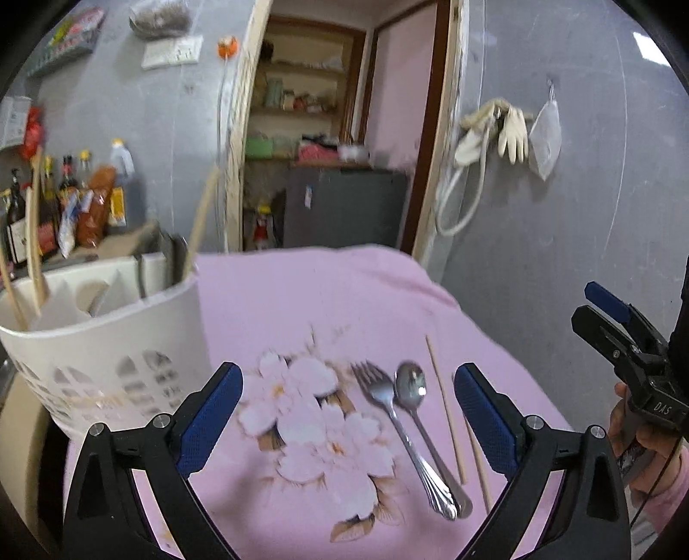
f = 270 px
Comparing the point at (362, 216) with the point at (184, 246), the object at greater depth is the point at (362, 216).
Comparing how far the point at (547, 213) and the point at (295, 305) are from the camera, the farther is the point at (547, 213).
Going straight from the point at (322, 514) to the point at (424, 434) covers 10.8 cm.
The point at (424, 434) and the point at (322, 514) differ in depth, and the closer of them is the point at (322, 514).
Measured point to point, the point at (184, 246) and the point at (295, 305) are 20.8 cm apart.
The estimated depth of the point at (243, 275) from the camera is 36.7 cm.
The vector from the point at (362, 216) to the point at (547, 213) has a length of 83.7 cm.
